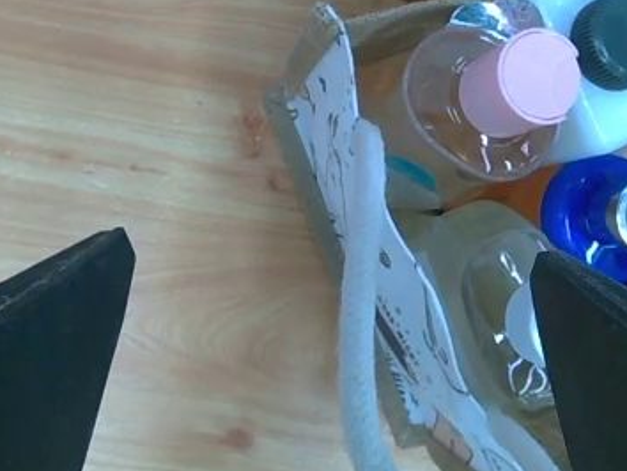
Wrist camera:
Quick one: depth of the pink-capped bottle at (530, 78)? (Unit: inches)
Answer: 8.1
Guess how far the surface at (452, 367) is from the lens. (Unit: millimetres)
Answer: 254
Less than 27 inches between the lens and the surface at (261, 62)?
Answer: yes
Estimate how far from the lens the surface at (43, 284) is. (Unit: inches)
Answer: 4.4
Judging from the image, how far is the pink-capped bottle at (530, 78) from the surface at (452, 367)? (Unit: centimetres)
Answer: 10.8
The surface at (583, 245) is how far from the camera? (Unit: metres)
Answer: 0.279
